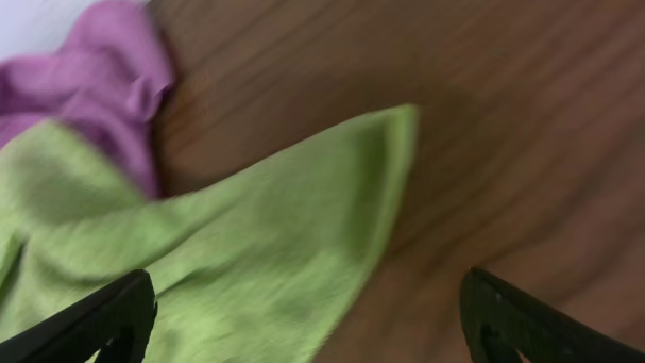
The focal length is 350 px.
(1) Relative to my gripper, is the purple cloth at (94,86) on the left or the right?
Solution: Left.
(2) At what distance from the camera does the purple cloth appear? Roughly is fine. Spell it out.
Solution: Eight inches.
